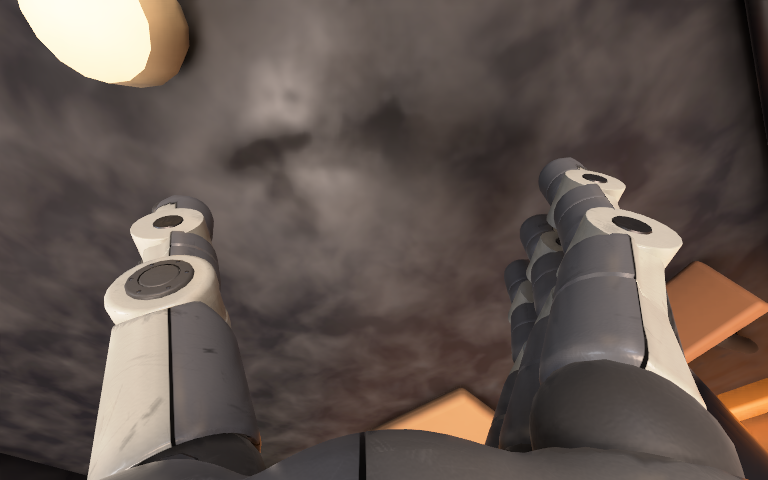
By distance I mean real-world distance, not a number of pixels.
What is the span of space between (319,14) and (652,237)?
0.17 metres

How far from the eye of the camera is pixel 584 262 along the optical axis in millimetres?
74

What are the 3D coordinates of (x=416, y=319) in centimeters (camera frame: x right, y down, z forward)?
(3.0, 7.2, 27.5)

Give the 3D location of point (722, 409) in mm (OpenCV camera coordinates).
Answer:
(277, 139, 247)

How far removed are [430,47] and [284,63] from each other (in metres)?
0.08

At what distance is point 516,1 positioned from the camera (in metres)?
0.15

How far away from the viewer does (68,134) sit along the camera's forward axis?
179mm

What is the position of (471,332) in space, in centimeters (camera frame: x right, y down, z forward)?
(8.3, 8.8, 28.7)

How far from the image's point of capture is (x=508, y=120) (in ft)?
0.60

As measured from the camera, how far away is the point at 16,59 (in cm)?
15.8

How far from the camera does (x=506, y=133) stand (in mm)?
187

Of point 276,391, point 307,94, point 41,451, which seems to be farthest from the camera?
point 41,451

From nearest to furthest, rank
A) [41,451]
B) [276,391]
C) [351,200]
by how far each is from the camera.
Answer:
[351,200] → [276,391] → [41,451]

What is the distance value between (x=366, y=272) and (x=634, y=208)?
0.20 m

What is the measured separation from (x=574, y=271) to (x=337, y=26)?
159mm

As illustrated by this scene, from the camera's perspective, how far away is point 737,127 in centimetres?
18.9

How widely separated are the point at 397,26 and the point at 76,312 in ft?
1.10

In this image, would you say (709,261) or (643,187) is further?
(709,261)

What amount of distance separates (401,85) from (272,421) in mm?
390

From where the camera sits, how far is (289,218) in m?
0.21

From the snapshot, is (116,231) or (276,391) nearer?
(116,231)

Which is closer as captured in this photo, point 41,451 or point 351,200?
point 351,200

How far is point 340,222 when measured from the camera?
218 millimetres
